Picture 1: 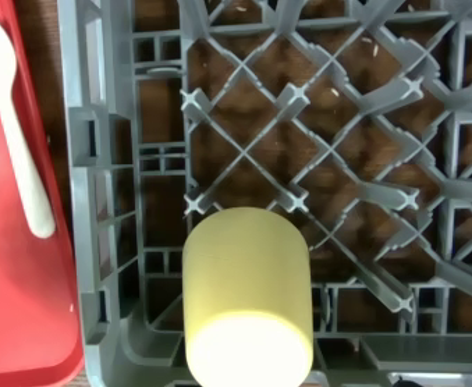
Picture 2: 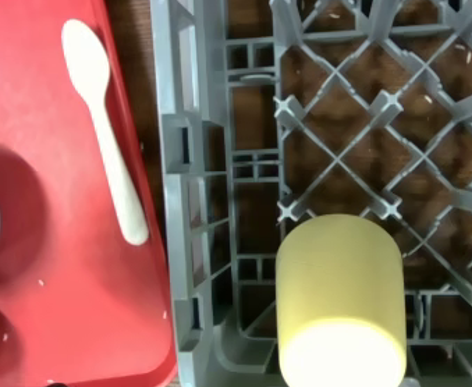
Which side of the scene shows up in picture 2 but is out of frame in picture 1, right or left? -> left
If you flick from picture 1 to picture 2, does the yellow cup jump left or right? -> right
